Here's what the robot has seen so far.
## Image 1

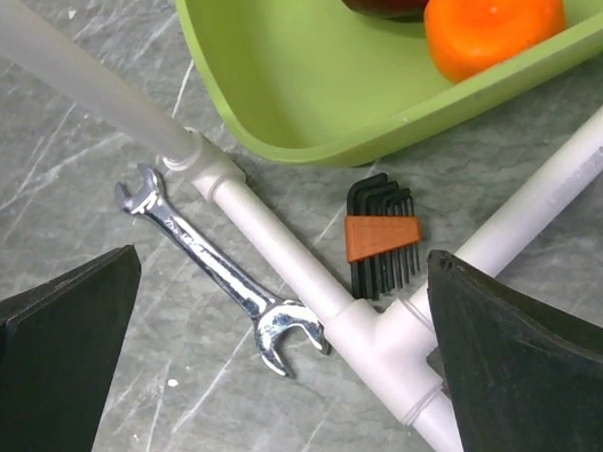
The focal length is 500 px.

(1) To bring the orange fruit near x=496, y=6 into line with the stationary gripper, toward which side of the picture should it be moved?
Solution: Left
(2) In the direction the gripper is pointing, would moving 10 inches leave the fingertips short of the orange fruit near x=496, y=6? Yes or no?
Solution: No
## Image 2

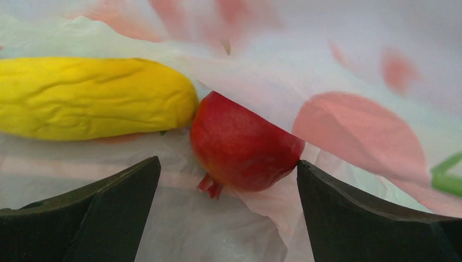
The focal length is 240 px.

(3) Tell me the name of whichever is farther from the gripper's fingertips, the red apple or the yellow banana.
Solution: The yellow banana
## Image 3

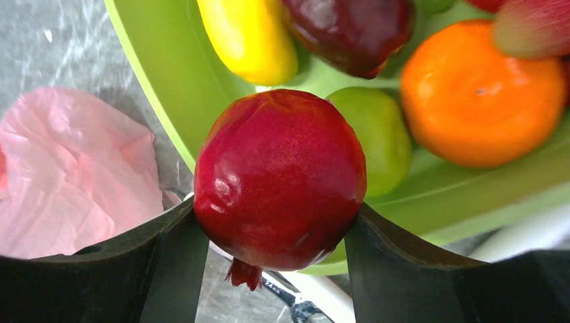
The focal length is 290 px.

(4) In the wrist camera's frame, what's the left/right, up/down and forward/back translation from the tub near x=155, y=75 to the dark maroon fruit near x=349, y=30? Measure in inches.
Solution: 5.0 inches right; 0.5 inches up; 1.5 inches back
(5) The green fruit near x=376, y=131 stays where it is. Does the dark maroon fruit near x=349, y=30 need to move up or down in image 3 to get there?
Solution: Down
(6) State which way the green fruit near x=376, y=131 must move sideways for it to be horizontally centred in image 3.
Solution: Left
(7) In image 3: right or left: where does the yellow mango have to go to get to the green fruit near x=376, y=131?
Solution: Right
